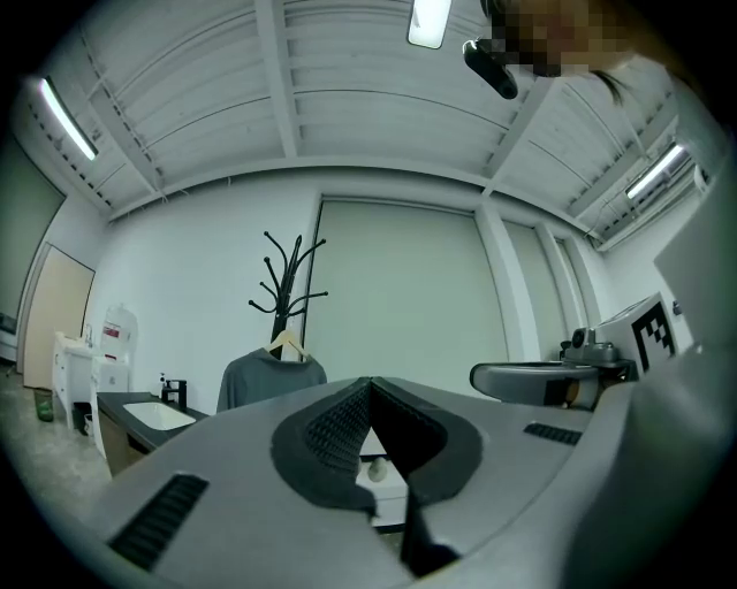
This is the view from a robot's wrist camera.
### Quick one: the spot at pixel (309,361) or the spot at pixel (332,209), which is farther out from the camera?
the spot at pixel (332,209)

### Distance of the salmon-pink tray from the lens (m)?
no salmon-pink tray in this image

